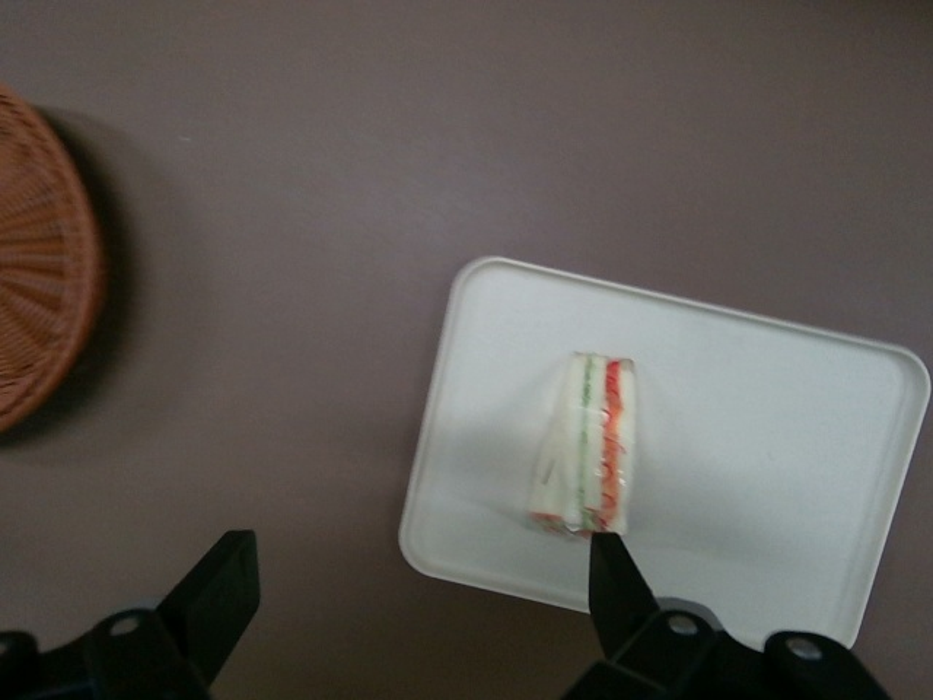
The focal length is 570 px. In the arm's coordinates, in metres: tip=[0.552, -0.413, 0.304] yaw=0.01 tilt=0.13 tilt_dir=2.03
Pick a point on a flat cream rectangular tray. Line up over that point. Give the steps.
Flat cream rectangular tray: pixel (773, 467)
Where the gripper would land: (473, 403)
Offset right in the image ≈ 0.238 m
Offset up in the image ≈ -0.053 m
Image right, in the arm's axes = (cos(yaw), sin(yaw)) = (cos(0.01), sin(0.01)) = (1.000, 0.010)
Image up, in the arm's axes = (-sin(yaw), cos(yaw)) = (-0.010, 1.000)
Move = offset right · image right + offset up · image up = 0.238 · (1.000, 0.010) + (-0.053) · (-0.010, 1.000) = (0.239, -0.051) m
Target = tip + move = (0.552, -0.413) + (0.239, -0.051) = (0.791, -0.464) m
Distance to move = √(0.239² + (-0.051)²) = 0.244 m
Lined up already (within 0.02 m)? 0.244 ≥ 0.02, so no
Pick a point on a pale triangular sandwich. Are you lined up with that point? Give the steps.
Pale triangular sandwich: pixel (586, 460)
Where the gripper would land: (473, 403)
Offset right in the image ≈ 0.080 m
Offset up in the image ≈ -0.029 m
Image right, in the arm's axes = (cos(yaw), sin(yaw)) = (cos(0.01), sin(0.01)) = (1.000, 0.010)
Image up, in the arm's axes = (-sin(yaw), cos(yaw)) = (-0.010, 1.000)
Move = offset right · image right + offset up · image up = 0.080 · (1.000, 0.010) + (-0.029) · (-0.010, 1.000) = (0.080, -0.028) m
Target = tip + move = (0.552, -0.413) + (0.080, -0.028) = (0.632, -0.441) m
Distance to move = √(0.080² + (-0.028)²) = 0.085 m
Lined up (within 0.02 m)? 0.085 ≥ 0.02, so no
